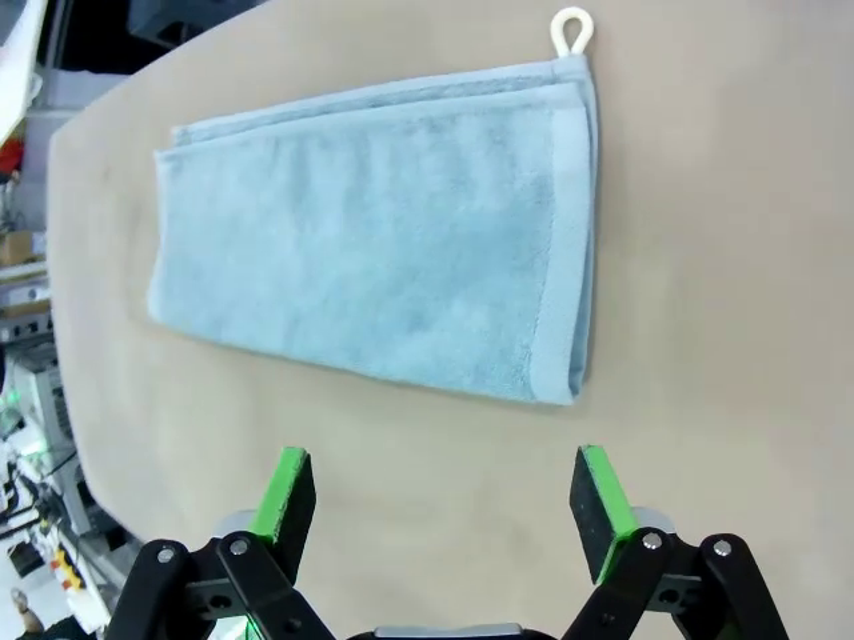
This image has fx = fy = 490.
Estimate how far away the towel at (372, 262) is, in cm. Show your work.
Physical span ≈ 17.9 cm
Endpoints: (366, 374), (383, 84)
Span in the image = √((383 − 366)² + (374 − 84)²) = 290 px
Depth = focal length × physical span ÷ span in the image = 490 × 17.9 ÷ 290 = 30.2 cm
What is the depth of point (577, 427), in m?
0.245
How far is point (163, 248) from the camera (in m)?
0.390
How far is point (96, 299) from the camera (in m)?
0.490
